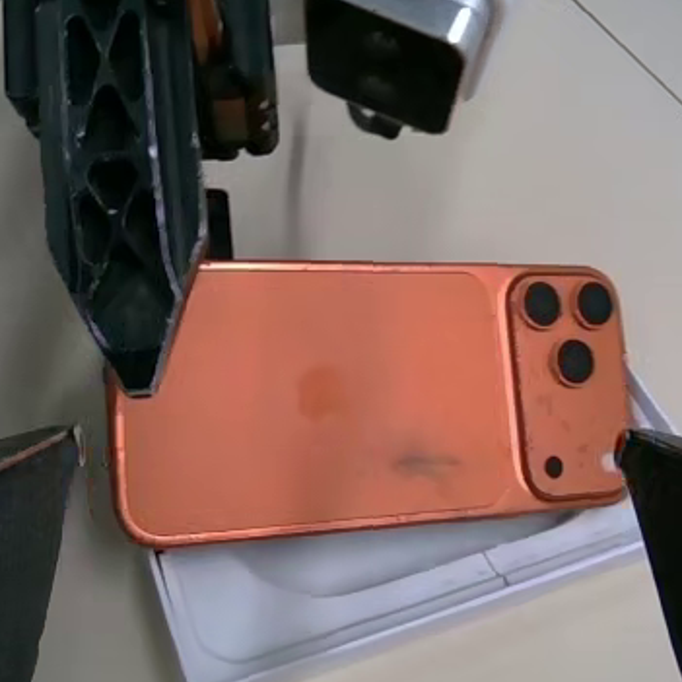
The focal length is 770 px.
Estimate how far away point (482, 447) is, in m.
0.223
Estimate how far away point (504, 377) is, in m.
0.229
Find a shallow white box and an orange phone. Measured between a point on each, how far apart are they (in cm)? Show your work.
Shallow white box: pixel (261, 614), depth ≈ 21.4 cm
Orange phone: pixel (335, 397), depth ≈ 21.3 cm
Difference in the image plane ≈ 6.4 cm
Depth difference = 21.4 - 21.3 = 0.1 cm
Straight-line distance = √(difference in the image plane² + depth difference²) = √(6.4² + 0.1²) = 6.4 cm
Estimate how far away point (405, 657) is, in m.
0.214
